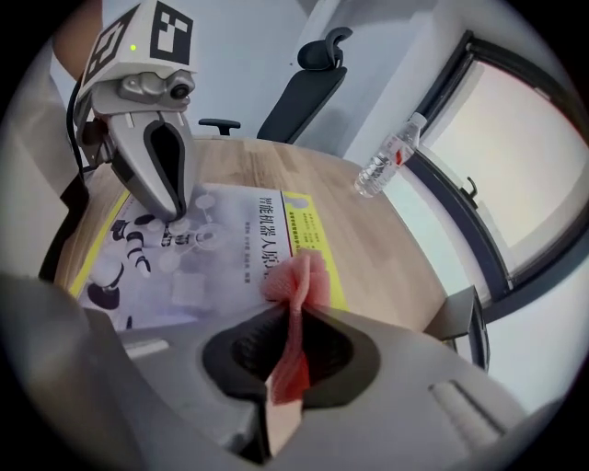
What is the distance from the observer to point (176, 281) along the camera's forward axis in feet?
0.28

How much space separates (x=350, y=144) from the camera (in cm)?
57.7

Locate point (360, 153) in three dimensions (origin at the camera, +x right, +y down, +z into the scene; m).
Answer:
(0.334, -0.423, 0.622)

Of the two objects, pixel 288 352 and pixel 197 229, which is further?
pixel 197 229

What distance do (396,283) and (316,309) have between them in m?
0.18

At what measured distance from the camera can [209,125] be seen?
595mm

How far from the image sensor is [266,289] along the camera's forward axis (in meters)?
0.12

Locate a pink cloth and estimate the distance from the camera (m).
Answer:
(294, 277), 0.116 m

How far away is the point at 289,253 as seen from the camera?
0.14 metres

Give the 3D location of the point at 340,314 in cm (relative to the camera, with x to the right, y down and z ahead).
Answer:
(3.1, 5.5, 8.5)

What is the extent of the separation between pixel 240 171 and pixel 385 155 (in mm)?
293

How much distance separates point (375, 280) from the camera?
0.18 metres

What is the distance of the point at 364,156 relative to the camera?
0.65 m

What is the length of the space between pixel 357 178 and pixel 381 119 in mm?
478

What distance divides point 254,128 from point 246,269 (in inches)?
55.42

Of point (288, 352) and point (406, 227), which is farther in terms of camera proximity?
point (406, 227)

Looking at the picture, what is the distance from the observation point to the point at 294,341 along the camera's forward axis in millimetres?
85

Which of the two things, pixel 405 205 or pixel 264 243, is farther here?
pixel 405 205
